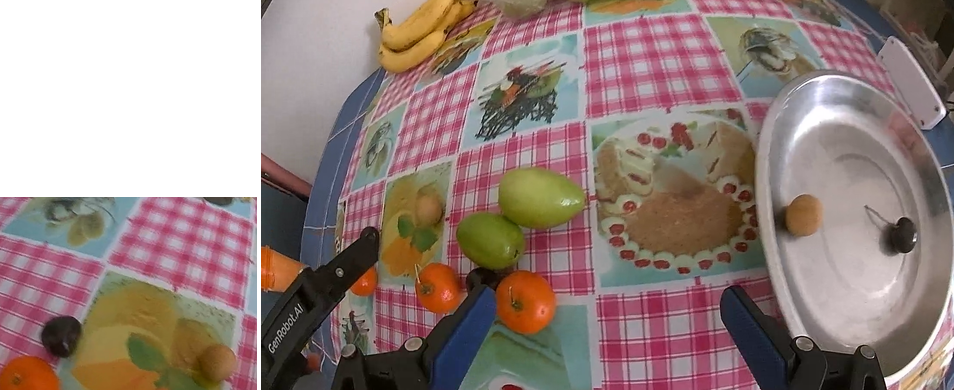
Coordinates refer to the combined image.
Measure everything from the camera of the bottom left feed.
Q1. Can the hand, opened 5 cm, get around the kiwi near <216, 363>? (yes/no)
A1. Yes.

